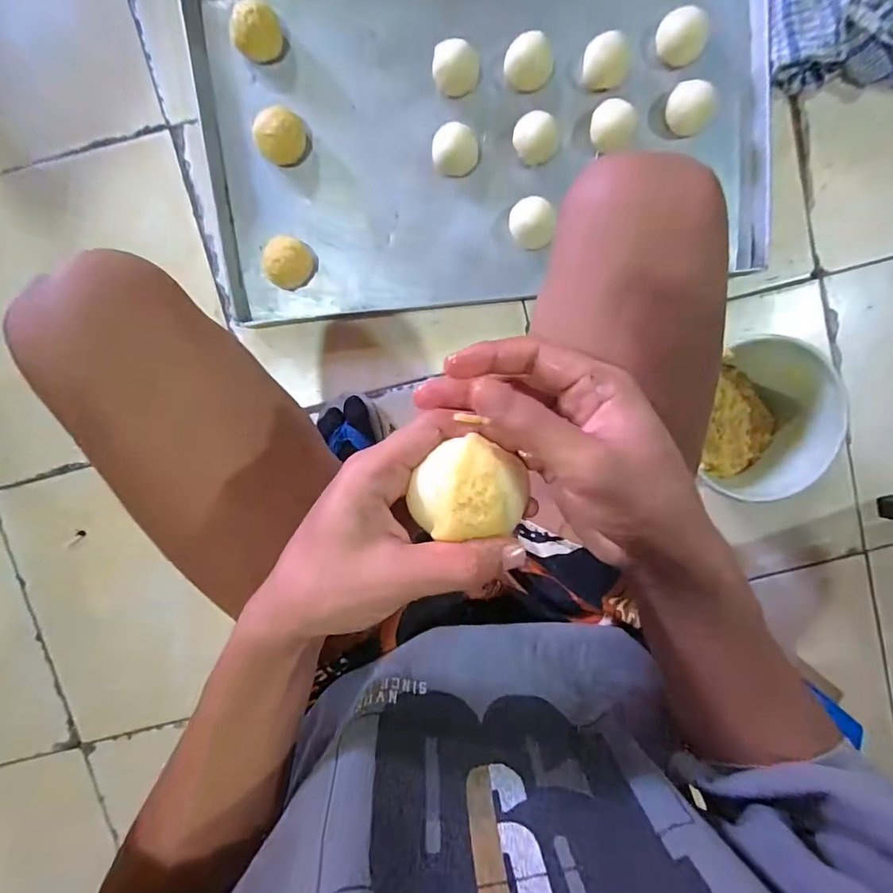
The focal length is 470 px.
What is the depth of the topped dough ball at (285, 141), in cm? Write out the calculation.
Edge pixels: (281, 106), (281, 168)
True span ≈ 8.1 cm
Span in the image = 168 − 106 = 62 px
Depth = focal length × true span ÷ span in the image = 470 × 8.1 ÷ 62 = 61.4 cm
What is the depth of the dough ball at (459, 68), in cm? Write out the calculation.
Edge pixels: (455, 37), (455, 98)
True span ≈ 7.8 cm
Span in the image = 98 − 37 = 61 px
Depth = focal length × true span ÷ span in the image = 470 × 7.8 ÷ 61 = 60.1 cm
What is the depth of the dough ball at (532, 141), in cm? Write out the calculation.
Edge pixels: (535, 110), (535, 166)
True span ≈ 7.3 cm
Span in the image = 166 − 110 = 56 px
Depth = focal length × true span ÷ span in the image = 470 × 7.3 ÷ 56 = 61.3 cm
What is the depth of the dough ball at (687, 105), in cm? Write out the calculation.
Edge pixels: (689, 79), (689, 137)
True span ≈ 7.4 cm
Span in the image = 137 − 79 = 58 px
Depth = focal length × true span ÷ span in the image = 470 × 7.4 ÷ 58 = 60.0 cm
